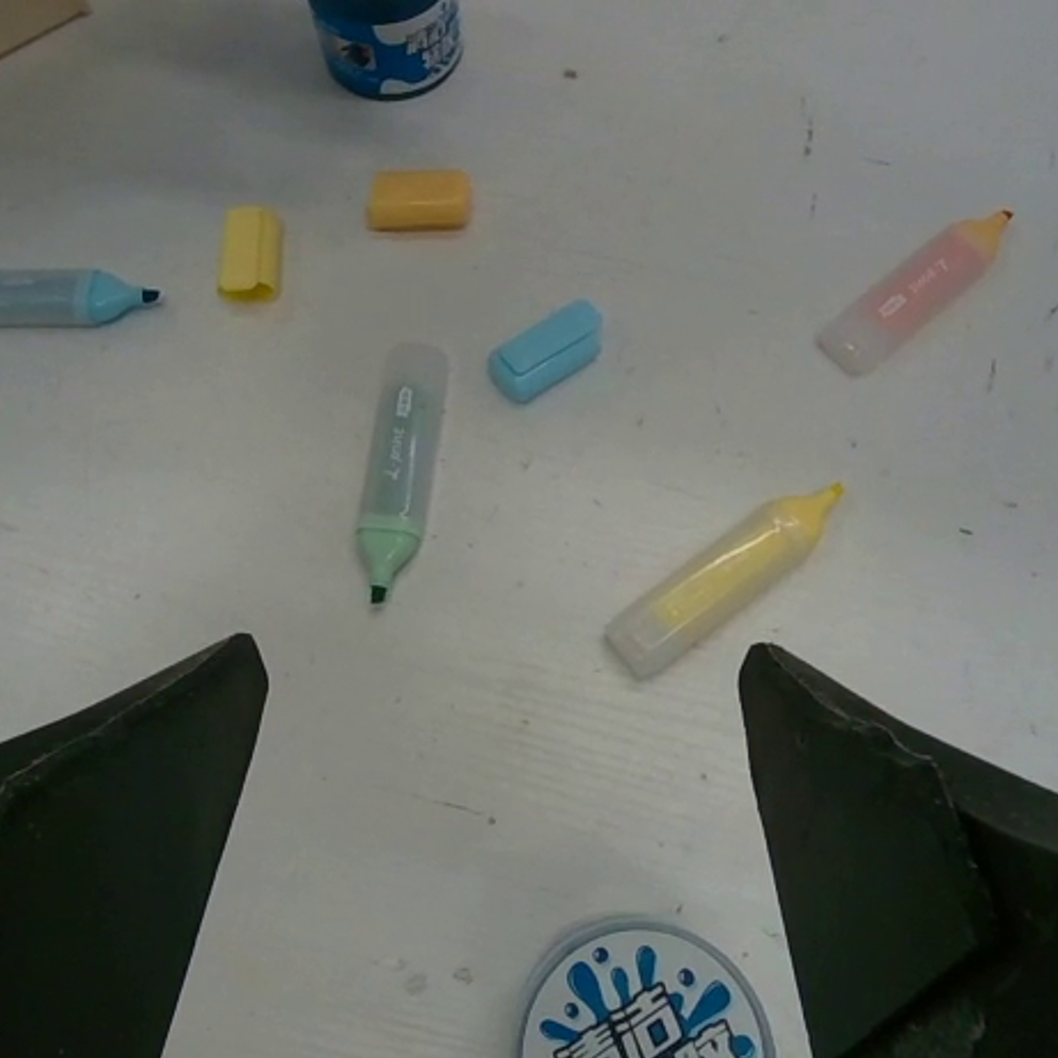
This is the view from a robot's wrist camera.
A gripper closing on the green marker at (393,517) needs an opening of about 2.3 centimetres.
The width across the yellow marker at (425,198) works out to 2.3 centimetres.
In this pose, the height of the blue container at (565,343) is 1.6 centimetres.
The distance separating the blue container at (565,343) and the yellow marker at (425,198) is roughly 8.9 centimetres.
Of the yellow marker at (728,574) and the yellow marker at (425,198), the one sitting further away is the yellow marker at (425,198).
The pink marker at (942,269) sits 35.7 centimetres from the camera.
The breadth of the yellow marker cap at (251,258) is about 2.3 centimetres.
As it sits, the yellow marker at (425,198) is 1.7 centimetres tall.
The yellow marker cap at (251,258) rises 1.6 centimetres from the table.
